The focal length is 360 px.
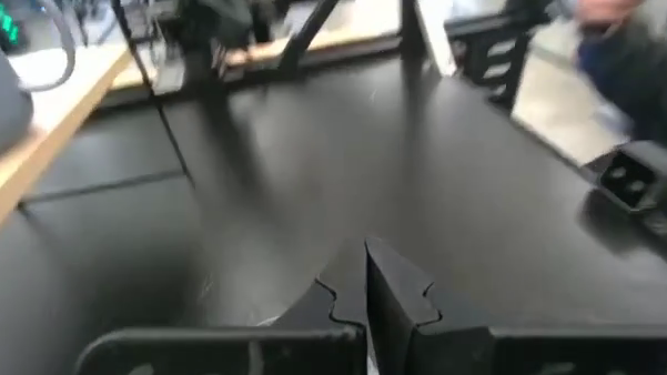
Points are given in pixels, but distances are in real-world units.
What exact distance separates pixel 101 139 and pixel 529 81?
95.05 inches

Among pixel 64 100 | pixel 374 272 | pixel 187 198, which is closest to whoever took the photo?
pixel 374 272

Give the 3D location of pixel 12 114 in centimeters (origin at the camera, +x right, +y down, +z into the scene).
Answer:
(-17.1, -3.9, 19.0)

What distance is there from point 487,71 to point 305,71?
0.352 m

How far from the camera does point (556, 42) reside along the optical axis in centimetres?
265.2

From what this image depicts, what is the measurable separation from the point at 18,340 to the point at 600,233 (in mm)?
460

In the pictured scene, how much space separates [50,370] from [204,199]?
18.4cm

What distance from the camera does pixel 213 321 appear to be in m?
0.263

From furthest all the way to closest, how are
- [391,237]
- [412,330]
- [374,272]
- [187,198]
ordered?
[187,198]
[391,237]
[374,272]
[412,330]

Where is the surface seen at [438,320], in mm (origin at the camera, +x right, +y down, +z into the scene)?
(17, 22, 59)

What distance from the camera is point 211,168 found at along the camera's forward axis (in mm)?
417

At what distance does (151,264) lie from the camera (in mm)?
312

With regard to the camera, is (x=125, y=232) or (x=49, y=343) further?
(x=125, y=232)

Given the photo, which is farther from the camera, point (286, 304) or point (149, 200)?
point (149, 200)

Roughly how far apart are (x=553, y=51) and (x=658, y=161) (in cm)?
280.3

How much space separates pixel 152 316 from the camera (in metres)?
0.272

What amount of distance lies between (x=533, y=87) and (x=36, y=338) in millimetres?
2513

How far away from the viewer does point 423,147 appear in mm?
401

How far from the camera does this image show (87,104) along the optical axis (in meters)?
0.255

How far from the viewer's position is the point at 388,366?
0.076 meters

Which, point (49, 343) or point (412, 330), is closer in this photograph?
point (412, 330)

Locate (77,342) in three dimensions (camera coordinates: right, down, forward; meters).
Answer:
(-0.190, 0.115, 0.261)

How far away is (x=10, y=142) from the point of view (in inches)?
7.55
